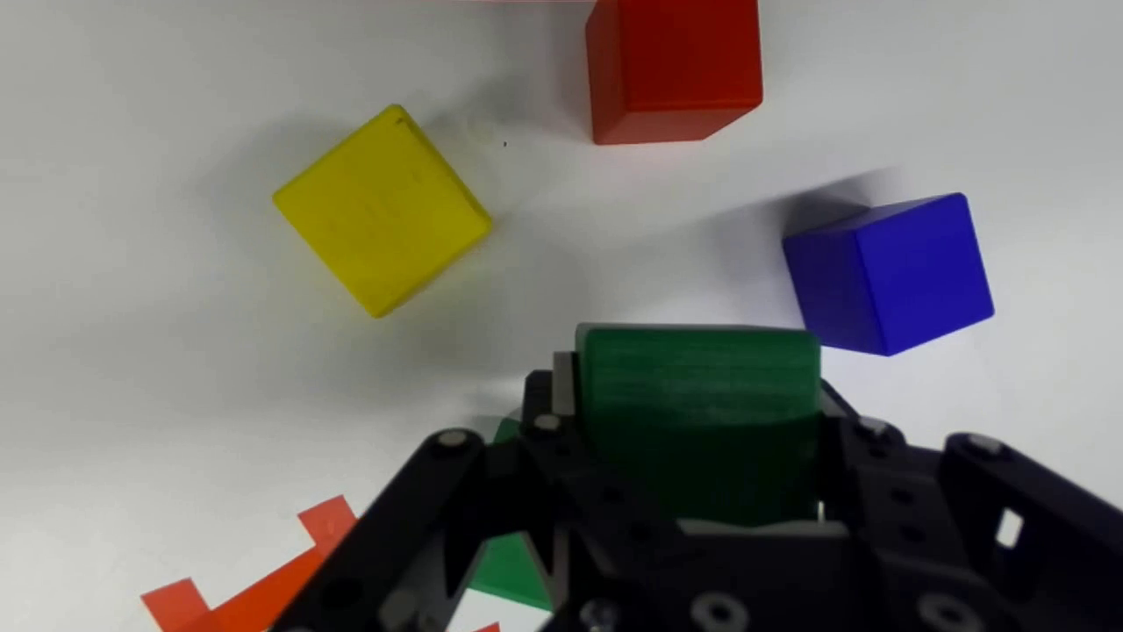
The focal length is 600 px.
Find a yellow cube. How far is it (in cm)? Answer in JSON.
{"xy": [380, 207], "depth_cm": 18.8}
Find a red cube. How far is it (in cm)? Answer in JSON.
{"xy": [676, 82], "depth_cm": 20.3}
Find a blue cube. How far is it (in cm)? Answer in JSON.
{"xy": [887, 266], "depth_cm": 21.9}
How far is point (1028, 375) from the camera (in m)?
0.291
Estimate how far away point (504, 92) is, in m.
0.242
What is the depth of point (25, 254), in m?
0.216
